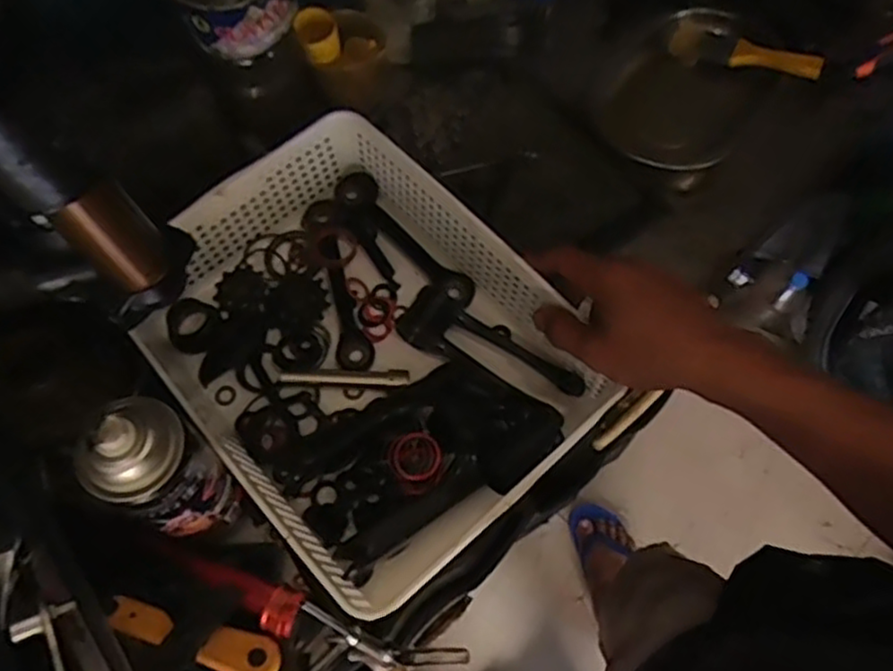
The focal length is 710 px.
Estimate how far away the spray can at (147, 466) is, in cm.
45.8
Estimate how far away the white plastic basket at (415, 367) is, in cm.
54.2
